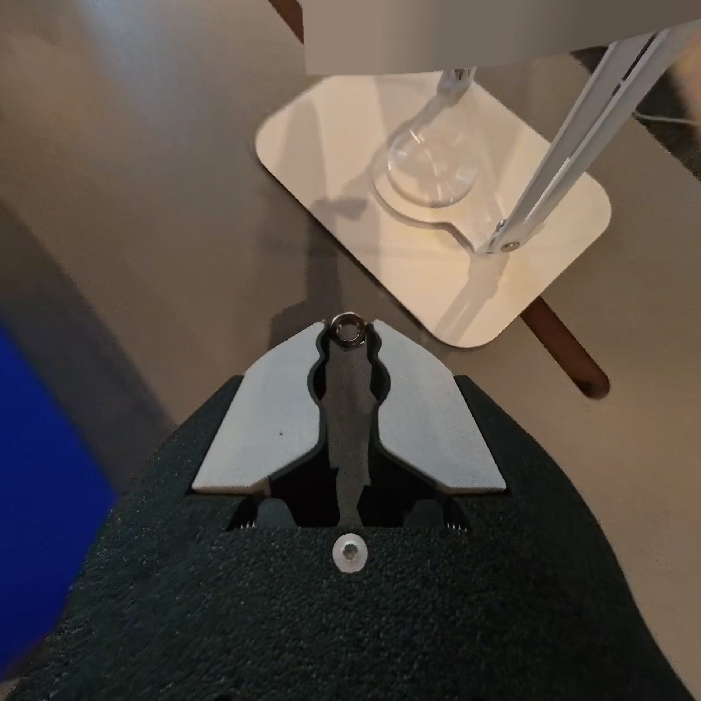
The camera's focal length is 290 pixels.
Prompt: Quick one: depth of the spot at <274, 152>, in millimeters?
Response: roughly 217 mm

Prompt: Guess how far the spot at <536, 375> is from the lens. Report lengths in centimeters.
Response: roughly 19.0 cm

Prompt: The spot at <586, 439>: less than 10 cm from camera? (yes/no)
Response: no

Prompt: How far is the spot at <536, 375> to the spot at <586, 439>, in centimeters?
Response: roughly 4.7 cm

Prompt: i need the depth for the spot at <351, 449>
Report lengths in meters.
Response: roughly 0.181 m

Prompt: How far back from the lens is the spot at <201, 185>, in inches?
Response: roughly 8.5 in

